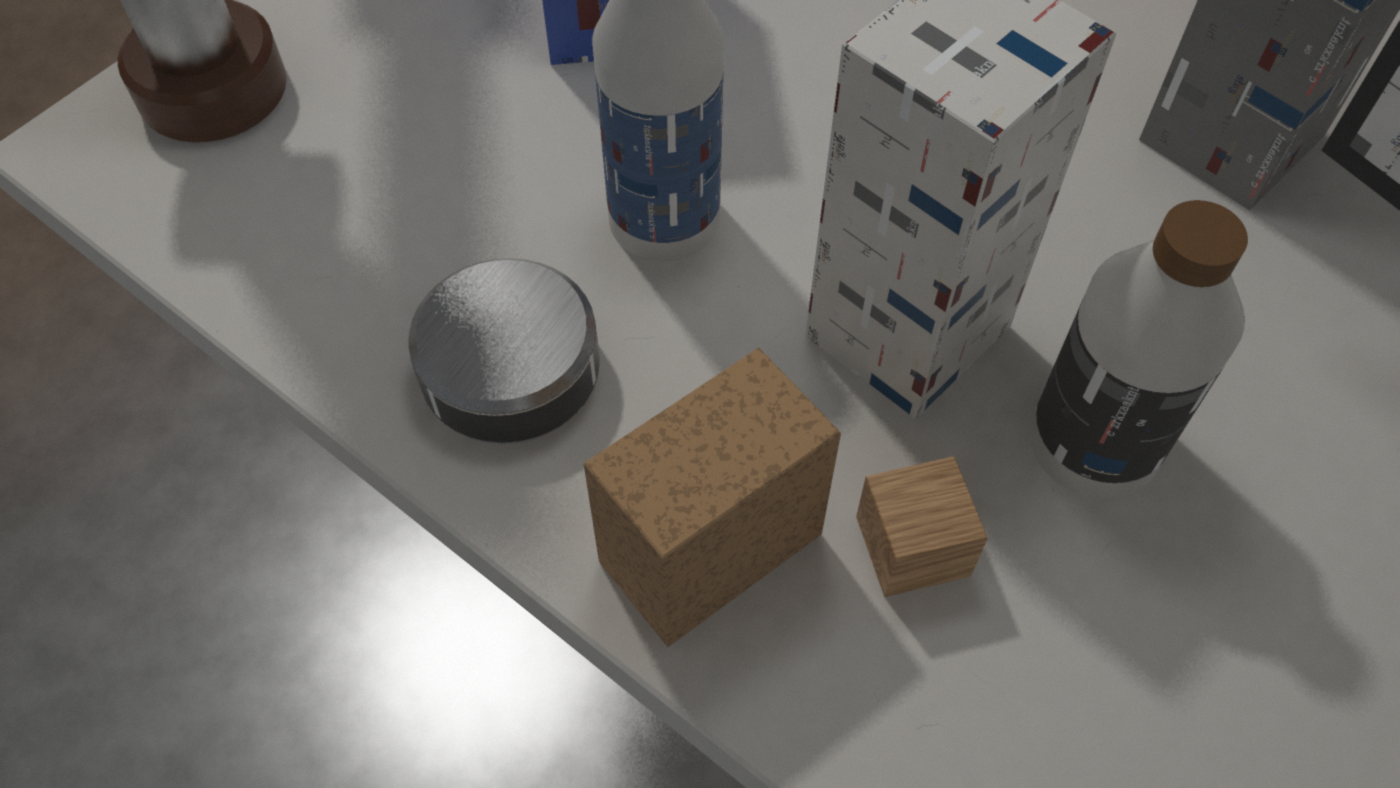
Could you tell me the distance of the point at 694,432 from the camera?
0.493 meters

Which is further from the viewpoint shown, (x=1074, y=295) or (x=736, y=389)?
(x=1074, y=295)

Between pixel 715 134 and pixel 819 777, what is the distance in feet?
0.935

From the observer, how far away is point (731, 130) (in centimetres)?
69.6

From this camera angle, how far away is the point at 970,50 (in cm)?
46.3

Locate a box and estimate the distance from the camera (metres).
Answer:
[712, 494], 0.479 metres

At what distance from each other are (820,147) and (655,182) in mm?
129

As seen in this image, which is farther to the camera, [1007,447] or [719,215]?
[719,215]

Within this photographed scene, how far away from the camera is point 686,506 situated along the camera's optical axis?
1.563ft

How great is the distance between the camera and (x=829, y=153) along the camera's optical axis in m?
0.514

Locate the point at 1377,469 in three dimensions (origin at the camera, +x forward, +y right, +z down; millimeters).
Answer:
(588, 308, 34)

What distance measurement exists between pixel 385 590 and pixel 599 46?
3.400 ft

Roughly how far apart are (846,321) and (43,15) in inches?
71.21

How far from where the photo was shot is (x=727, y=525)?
485 millimetres

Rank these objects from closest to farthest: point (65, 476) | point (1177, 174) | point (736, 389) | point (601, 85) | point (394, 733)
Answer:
1. point (736, 389)
2. point (601, 85)
3. point (1177, 174)
4. point (394, 733)
5. point (65, 476)

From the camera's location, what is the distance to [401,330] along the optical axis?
627 millimetres

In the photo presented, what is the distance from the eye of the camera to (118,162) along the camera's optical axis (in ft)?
2.241

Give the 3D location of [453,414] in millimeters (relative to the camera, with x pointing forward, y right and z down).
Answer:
(578, -110, 9)
